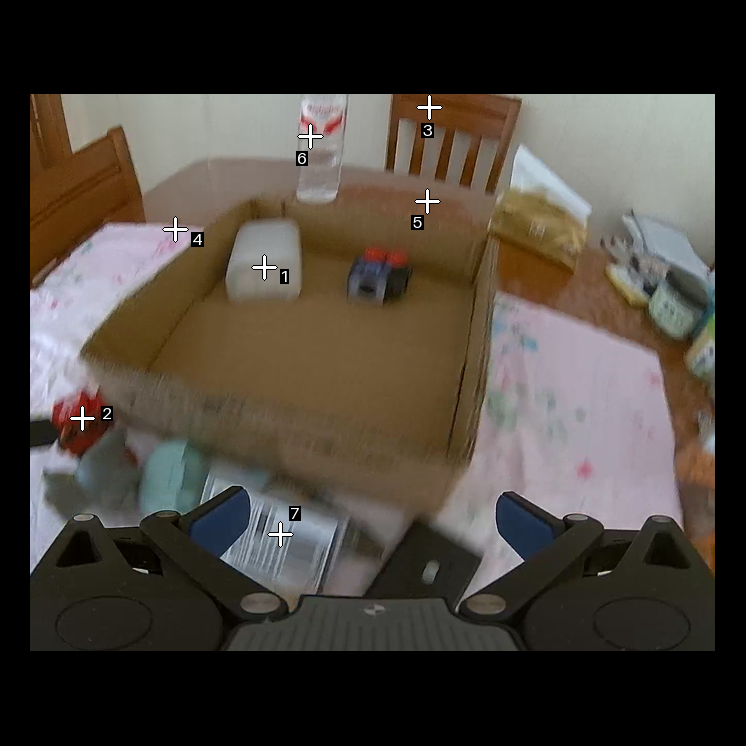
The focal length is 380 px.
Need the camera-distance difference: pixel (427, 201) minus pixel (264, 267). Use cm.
22.6
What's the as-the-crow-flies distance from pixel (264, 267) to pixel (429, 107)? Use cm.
99.1
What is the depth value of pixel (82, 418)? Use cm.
22.2
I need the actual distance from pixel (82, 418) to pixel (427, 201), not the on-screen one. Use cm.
51.5
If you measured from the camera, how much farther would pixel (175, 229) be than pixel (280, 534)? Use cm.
23.6
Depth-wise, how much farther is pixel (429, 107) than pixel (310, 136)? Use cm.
51.9
